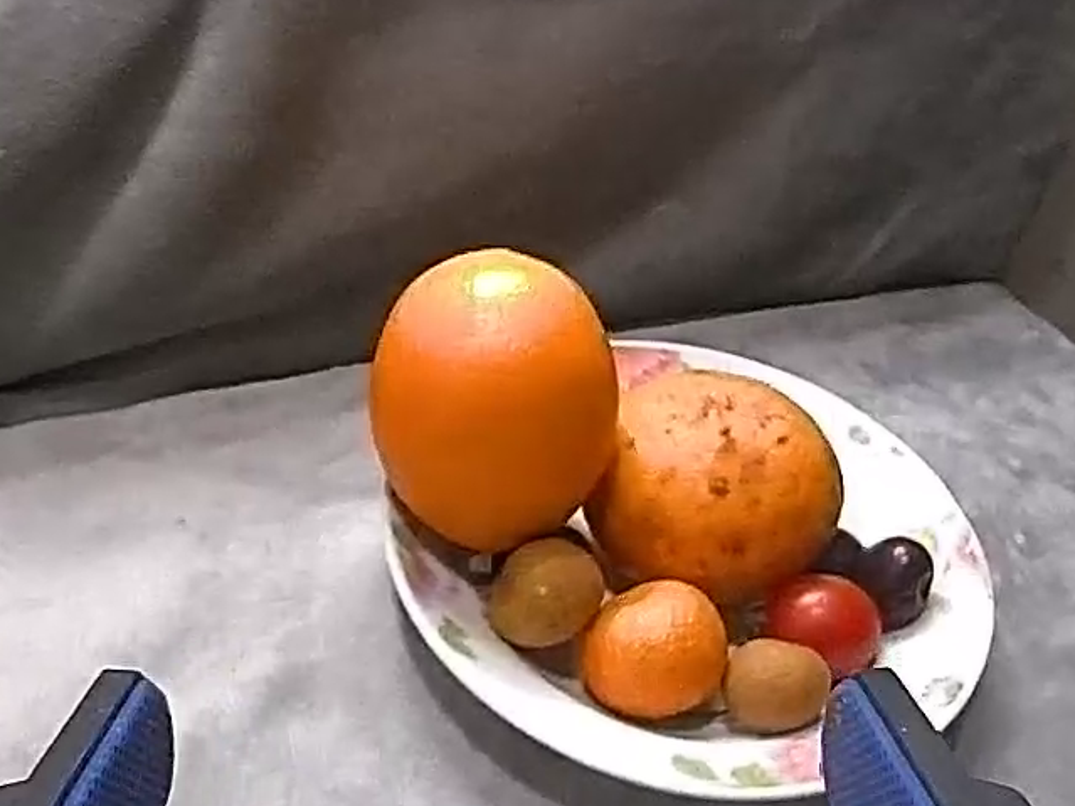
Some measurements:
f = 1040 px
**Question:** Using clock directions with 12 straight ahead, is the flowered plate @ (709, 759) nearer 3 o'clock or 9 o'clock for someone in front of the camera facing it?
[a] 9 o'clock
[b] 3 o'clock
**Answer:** a

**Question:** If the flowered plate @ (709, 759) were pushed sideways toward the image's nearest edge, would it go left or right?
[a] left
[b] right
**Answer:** b

